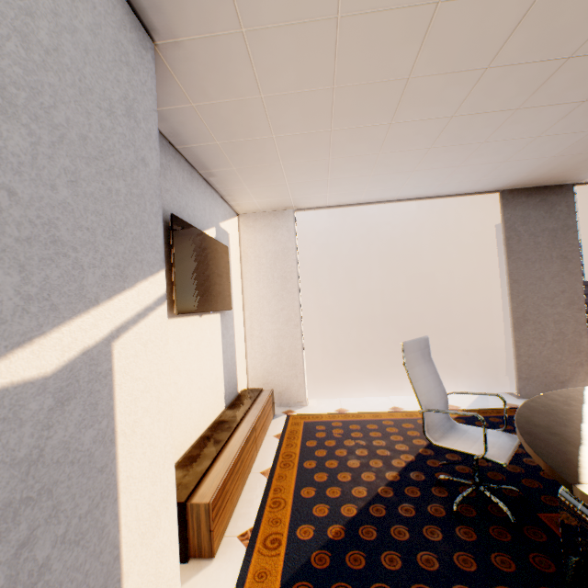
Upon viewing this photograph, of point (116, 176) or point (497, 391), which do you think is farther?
point (497, 391)

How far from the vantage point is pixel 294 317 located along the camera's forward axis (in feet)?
14.8

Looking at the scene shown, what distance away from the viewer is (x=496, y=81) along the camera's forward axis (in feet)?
6.73

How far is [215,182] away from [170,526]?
10.3 ft

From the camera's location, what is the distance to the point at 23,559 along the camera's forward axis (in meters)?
0.76

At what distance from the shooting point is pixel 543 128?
2.69m

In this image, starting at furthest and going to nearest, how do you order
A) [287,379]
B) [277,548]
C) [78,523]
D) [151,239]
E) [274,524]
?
[287,379]
[274,524]
[277,548]
[151,239]
[78,523]

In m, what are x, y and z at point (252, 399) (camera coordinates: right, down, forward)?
(-0.53, 1.34, 3.74)

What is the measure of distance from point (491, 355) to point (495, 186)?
253 centimetres

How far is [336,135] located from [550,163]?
278 cm

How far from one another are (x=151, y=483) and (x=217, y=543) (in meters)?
0.92

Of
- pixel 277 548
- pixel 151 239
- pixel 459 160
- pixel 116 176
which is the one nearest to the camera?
pixel 116 176

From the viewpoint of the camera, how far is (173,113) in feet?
7.13

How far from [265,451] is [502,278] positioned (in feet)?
13.4

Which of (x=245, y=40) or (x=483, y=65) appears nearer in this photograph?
(x=245, y=40)

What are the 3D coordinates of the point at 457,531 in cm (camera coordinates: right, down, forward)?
(106, 154, 190)

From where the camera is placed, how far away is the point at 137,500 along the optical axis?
4.00ft

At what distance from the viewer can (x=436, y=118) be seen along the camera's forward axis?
2447 mm

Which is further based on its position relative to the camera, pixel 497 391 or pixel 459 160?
pixel 497 391

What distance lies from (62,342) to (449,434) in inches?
102

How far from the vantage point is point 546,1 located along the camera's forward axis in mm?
1503

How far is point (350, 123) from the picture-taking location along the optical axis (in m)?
2.44

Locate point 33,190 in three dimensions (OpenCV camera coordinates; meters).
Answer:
(-0.76, -0.30, 0.86)
